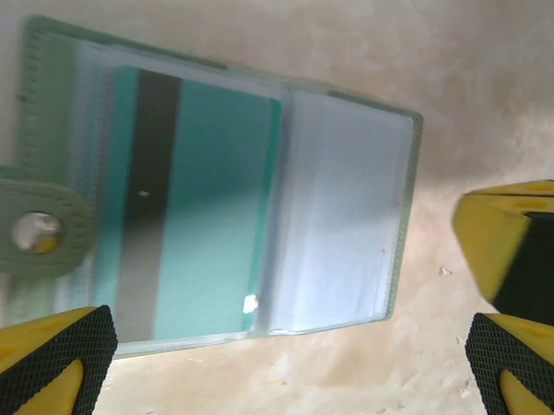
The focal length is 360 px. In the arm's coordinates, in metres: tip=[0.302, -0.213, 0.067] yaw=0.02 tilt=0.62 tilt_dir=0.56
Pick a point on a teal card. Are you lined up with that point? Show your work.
Teal card: pixel (212, 212)
Where the gripper would land if lowered vertically: (223, 271)
Error right in the picture ≈ -0.004 m
Error up in the picture ≈ 0.023 m
Picture right, in the arm's axes = (cos(yaw), sin(yaw)) = (cos(0.02), sin(0.02)) = (1.000, 0.020)
Picture up, in the arm's axes = (-sin(yaw), cos(yaw)) = (-0.020, 1.000)
Move = error right · picture right + error up · picture up = -0.004 · (1.000, 0.020) + 0.023 · (-0.020, 1.000) = (-0.004, 0.023) m
Target = tip + move = (0.302, -0.213) + (-0.004, 0.023) = (0.298, -0.190) m
Length of the move = √((-0.004)² + 0.023²) = 0.023 m
Lined up (within 0.02 m)? 0.023 ≥ 0.02, so no
